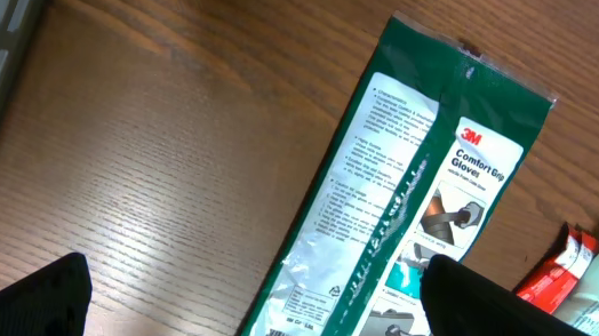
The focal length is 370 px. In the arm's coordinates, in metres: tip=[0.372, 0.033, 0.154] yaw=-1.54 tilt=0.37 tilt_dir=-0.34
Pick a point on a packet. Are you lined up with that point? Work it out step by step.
Packet: pixel (441, 121)
Going straight down, the gripper lands at: (218, 166)
Offset right in the image ≈ 0.152 m
Offset up in the image ≈ 0.032 m
Image right, in the arm's axes = (cos(yaw), sin(yaw)) = (cos(-1.54), sin(-1.54)) = (0.031, -1.000)
Image up, in the arm's axes = (-sin(yaw), cos(yaw)) = (1.000, 0.031)
Move = offset right × image right + offset up × image up = 0.152 × (0.031, -1.000) + 0.032 × (1.000, 0.031) = (0.037, -0.151) m
Target = tip + move = (0.372, 0.033) + (0.037, -0.151) = (0.409, -0.118) m
Length of the move = √(0.037² + (-0.151)²) = 0.155 m
Lined up (within 0.02 m)? 0.155 ≥ 0.02, so no
